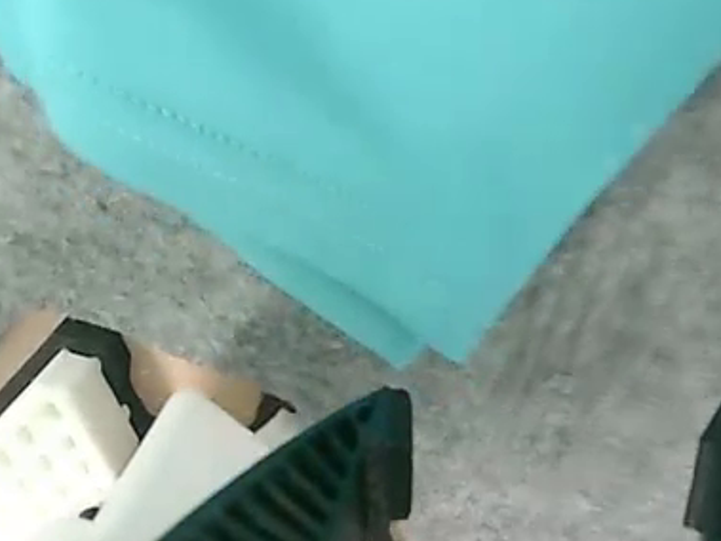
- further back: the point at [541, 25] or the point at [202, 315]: point at [202, 315]
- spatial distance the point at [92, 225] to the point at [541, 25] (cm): 11
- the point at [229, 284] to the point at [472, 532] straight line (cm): 9
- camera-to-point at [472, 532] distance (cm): 23
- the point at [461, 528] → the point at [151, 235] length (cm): 11
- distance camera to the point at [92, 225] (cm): 20
